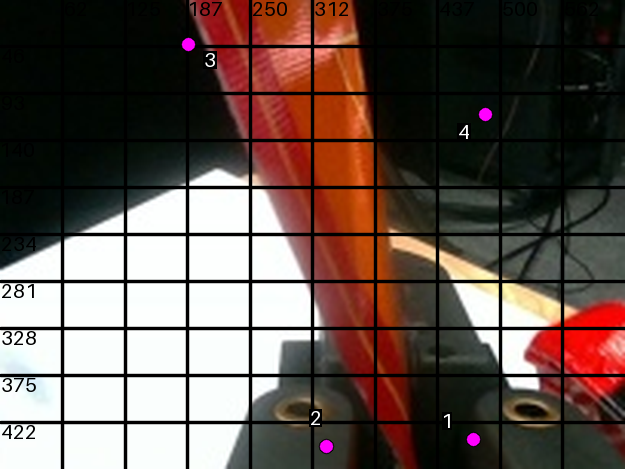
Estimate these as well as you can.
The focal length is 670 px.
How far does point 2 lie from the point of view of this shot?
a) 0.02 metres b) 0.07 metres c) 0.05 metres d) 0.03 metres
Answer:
b)
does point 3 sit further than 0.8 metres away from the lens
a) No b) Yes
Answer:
b)
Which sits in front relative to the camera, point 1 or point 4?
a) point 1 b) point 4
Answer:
a)
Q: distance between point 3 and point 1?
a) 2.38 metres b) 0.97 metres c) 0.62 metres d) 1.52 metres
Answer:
d)
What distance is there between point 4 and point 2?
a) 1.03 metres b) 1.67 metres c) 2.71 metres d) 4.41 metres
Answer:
b)
